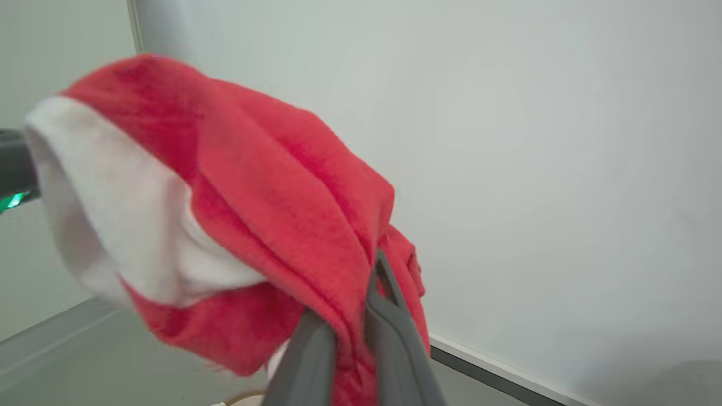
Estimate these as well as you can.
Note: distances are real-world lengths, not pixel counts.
the spot at <656, 40> ↔ the spot at <525, 106> distance	16 cm.
distance camera to the spot at <656, 40>	37 cm.
camera-to-spot at <61, 398> distance	58 cm.
the spot at <629, 379> vs the spot at <468, 319> nearer	The spot at <629, 379>.
